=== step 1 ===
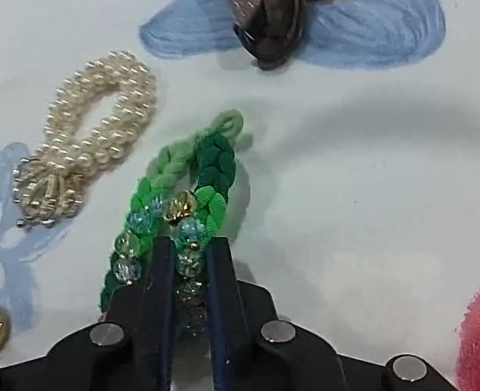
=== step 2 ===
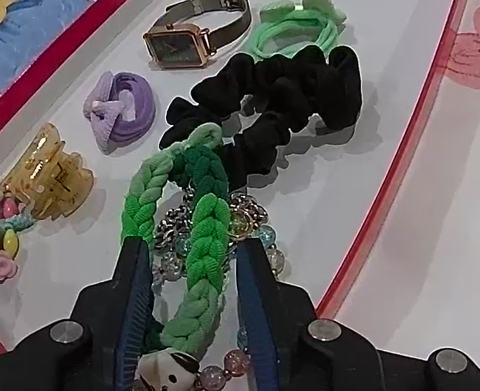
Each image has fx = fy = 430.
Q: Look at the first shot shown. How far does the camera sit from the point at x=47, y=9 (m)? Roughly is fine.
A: 0.26 m
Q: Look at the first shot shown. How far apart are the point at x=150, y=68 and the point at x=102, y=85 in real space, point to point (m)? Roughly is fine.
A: 0.03 m
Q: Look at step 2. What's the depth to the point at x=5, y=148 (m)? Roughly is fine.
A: 0.23 m
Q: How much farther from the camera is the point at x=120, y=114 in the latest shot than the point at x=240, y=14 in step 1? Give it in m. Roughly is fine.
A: 0.05 m
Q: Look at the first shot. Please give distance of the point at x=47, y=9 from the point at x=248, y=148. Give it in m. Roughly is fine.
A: 0.20 m
